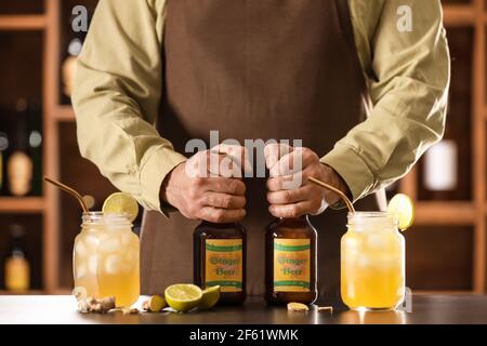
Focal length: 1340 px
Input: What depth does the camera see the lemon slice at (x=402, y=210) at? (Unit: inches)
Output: Maybe 78.2 inches.
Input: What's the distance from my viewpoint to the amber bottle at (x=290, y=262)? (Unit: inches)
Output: The depth is 75.3 inches.
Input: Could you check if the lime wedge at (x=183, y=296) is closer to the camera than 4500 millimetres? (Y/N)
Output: Y
